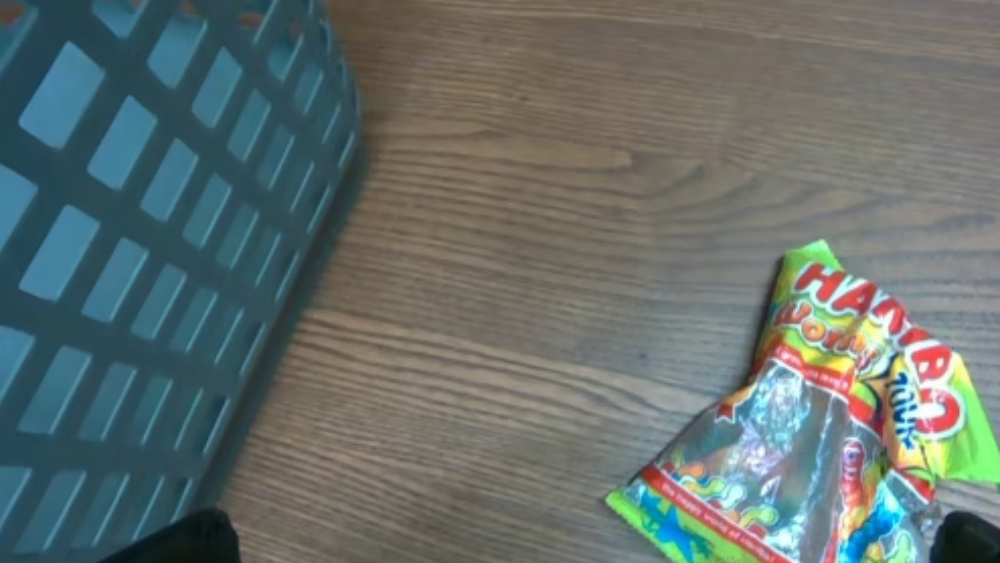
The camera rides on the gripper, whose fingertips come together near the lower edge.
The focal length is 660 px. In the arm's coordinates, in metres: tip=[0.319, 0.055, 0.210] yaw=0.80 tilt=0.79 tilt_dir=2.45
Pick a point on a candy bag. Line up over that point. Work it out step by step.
Candy bag: pixel (782, 499)
Where the gripper would land: (609, 547)
Error right in the picture ≈ 0.071 m
Error up in the picture ≈ 0.019 m
Picture right, in the arm's axes = (cos(yaw), sin(yaw)) = (cos(0.80), sin(0.80)) = (0.697, 0.717)
Picture up, in the arm's axes = (-sin(yaw), cos(yaw)) = (-0.717, 0.697)
Move = error right × picture right + error up × picture up = 0.071 × (0.697, 0.717) + 0.019 × (-0.717, 0.697) = (0.036, 0.064) m
New position = tip + move = (0.319, 0.055) + (0.036, 0.064) = (0.355, 0.119) m
Distance to move = √(0.036² + 0.064²) = 0.073 m
Already lined up (within 0.02 m)? 0.073 ≥ 0.02, so no
